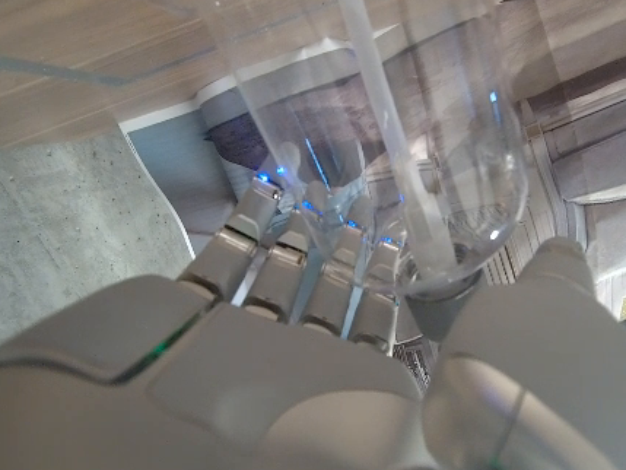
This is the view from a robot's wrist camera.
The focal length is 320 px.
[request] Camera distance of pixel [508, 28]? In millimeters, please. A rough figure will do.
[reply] 568
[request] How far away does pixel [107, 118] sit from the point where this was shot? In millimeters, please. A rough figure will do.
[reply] 541
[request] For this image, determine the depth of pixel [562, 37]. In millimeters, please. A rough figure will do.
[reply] 538
